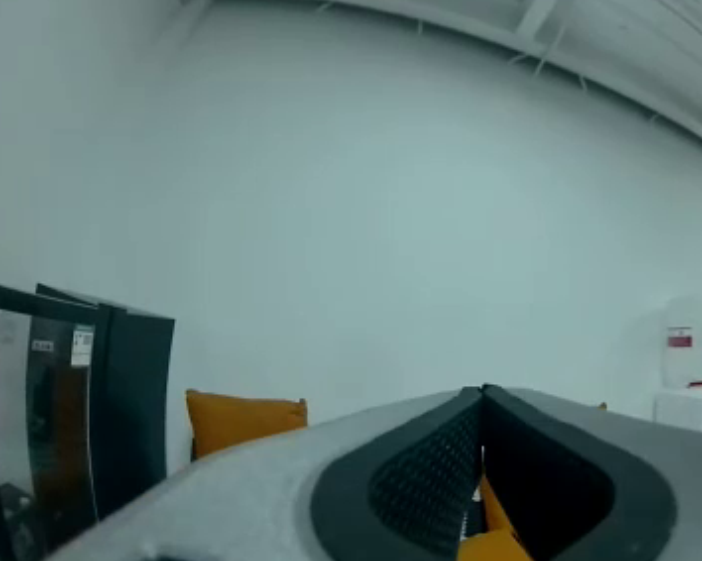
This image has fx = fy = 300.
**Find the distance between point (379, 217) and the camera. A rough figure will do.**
It's about 1.17 m away.

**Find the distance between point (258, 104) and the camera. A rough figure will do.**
It's about 1.24 m away.

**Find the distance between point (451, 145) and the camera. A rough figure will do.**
It's about 1.18 m away.

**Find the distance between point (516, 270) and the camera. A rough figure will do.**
It's about 1.12 m away.

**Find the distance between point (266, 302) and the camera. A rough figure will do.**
It's about 1.17 m away.

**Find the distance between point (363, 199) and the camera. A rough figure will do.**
It's about 1.18 m away.

